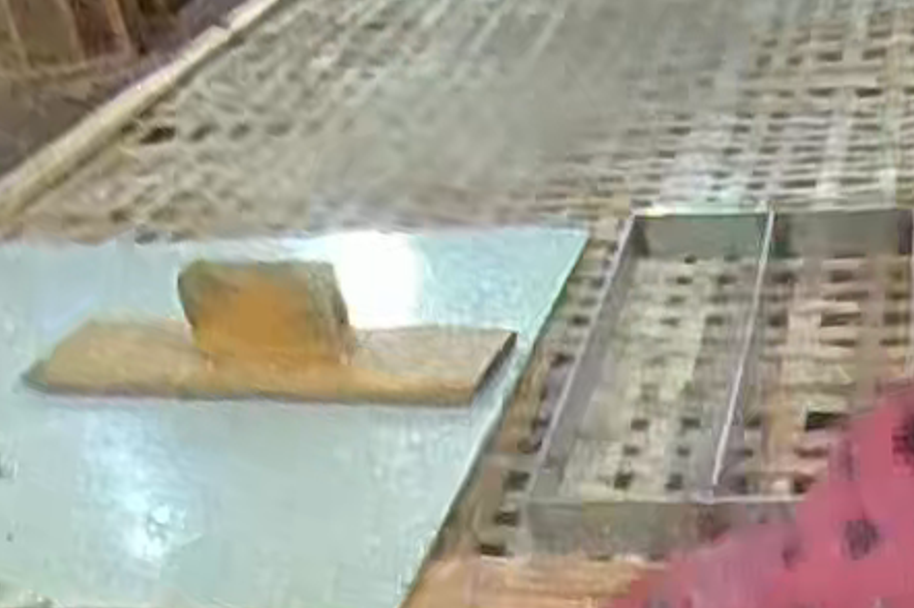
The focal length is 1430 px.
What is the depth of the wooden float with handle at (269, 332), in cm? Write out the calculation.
Edge pixels: (74, 329), (514, 341)
True size ≈ 16.7 cm
Size in the image = √((514 - 74)² + (341 - 329)²) = 440 px
Depth = focal length × true size / size in the image = 1430 × 16.7 / 440 = 54.3 cm
